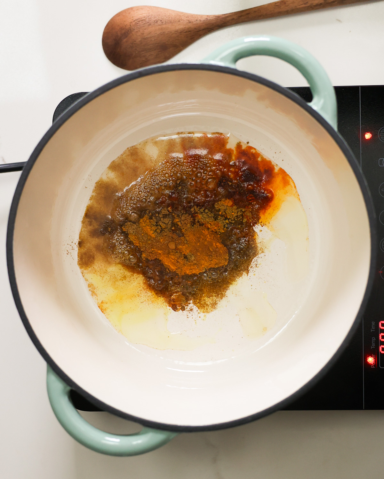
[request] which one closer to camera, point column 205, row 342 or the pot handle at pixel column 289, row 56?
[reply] The pot handle at pixel column 289, row 56.
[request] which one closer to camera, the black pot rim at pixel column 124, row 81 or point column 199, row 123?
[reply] The black pot rim at pixel column 124, row 81.
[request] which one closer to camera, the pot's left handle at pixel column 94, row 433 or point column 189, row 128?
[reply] The pot's left handle at pixel column 94, row 433.
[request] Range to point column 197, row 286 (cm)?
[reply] Roughly 38.3 cm.
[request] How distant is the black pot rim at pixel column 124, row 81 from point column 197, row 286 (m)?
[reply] Roughly 0.185 m.
